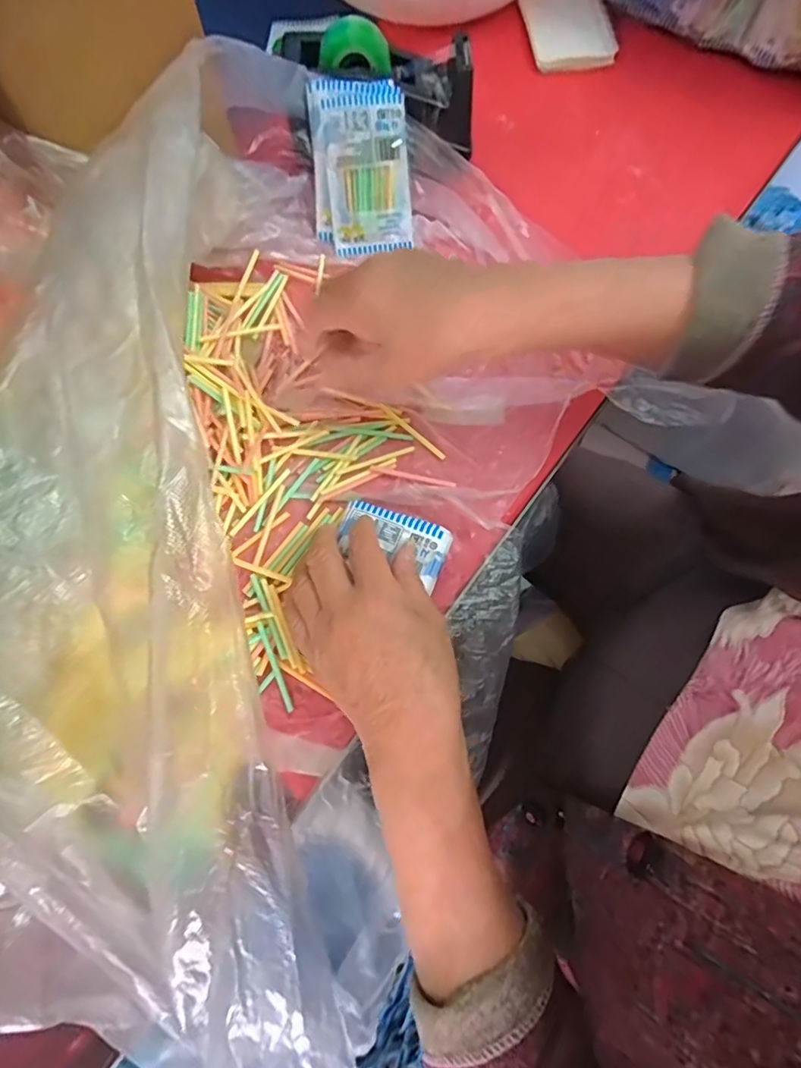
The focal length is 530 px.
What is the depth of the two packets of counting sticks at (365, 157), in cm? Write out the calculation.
Opposite edges: (352, 79), (365, 258)
True size ≈ 14.0 cm
Size in the image = √((365 - 352)² + (258 - 79)²) = 179 px
Distance from the camera = focal length × true size / size in the image = 530 × 14.0 / 179 = 41.5 cm
